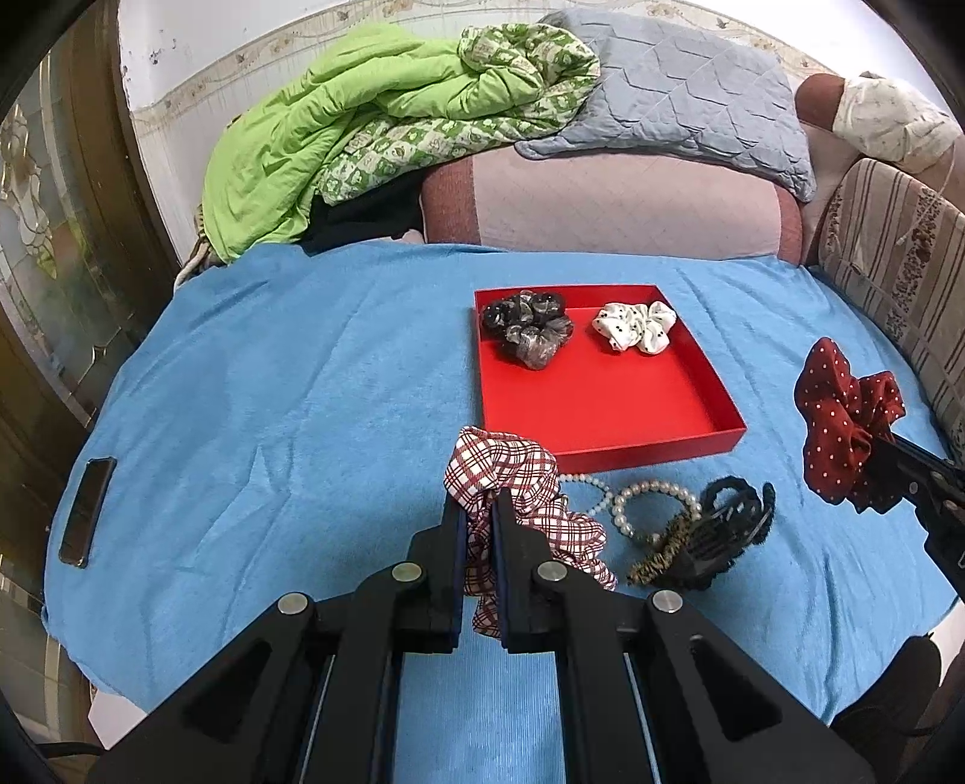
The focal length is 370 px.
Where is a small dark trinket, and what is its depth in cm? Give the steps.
Pixel: (534, 325)
Endpoints: (507, 298), (558, 349)
Apparent span = √((558 − 507)² + (349 − 298)²) = 72 px
Physical span ≈ 7.4 cm
Depth = focal length × physical span ÷ apparent span = 370 × 7.4 ÷ 72 = 38.0 cm
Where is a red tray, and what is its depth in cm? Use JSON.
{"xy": [604, 409], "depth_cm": 33.8}
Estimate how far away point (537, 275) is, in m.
0.52
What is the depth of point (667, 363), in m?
0.38
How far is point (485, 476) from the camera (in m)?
0.11
